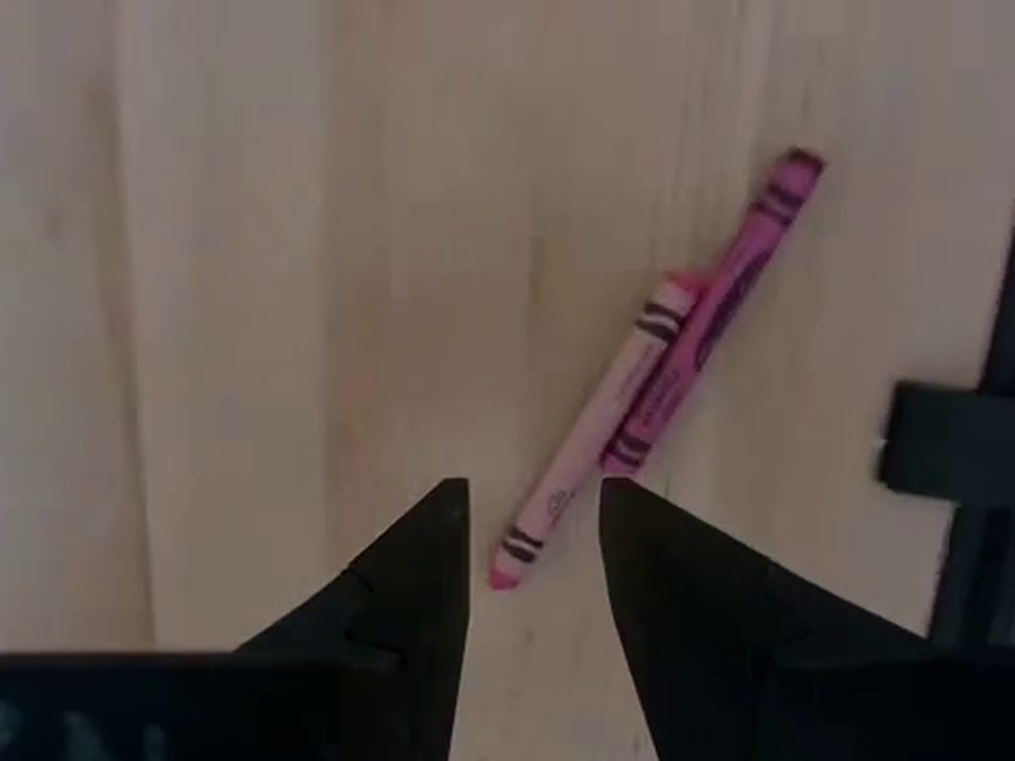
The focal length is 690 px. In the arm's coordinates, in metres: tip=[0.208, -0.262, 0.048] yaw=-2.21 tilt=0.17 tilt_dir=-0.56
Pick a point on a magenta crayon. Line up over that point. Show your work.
Magenta crayon: at (794, 180)
Spot straight below the gripper: (526, 421)
Error right in the picture ≈ 0.057 m
Error up in the picture ≈ 0.056 m
Picture right, in the arm's axes = (cos(yaw), sin(yaw)) = (cos(-2.21), sin(-2.21)) = (-0.597, -0.803)
Picture up, in the arm's axes = (-sin(yaw), cos(yaw)) = (0.803, -0.597)
Move = error right · picture right + error up · picture up = 0.057 · (-0.597, -0.803) + 0.056 · (0.803, -0.597) = (0.011, -0.079) m
Goal = tip + move = (0.208, -0.262) + (0.011, -0.079) = (0.219, -0.341) m
Length of the move = √(0.011² + (-0.079)²) = 0.080 m
Already lined up (within 0.02 m)? 0.080 ≥ 0.02, so no
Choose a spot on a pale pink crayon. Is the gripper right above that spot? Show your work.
Pale pink crayon: at (660, 318)
Spot straight below the gripper: (526, 421)
Error right in the picture ≈ 0.030 m
Error up in the picture ≈ 0.026 m
Picture right, in the arm's axes = (cos(yaw), sin(yaw)) = (cos(-2.21), sin(-2.21)) = (-0.597, -0.803)
Picture up, in the arm's axes = (-sin(yaw), cos(yaw)) = (0.803, -0.597)
Move = error right · picture right + error up · picture up = 0.030 · (-0.597, -0.803) + 0.026 · (0.803, -0.597) = (0.003, -0.040) m
Goal = tip + move = (0.208, -0.262) + (0.003, -0.040) = (0.211, -0.302) m
Length of the move = √(0.003² + (-0.040)²) = 0.040 m
Lined up (within 0.02 m)? 0.040 ≥ 0.02, so no
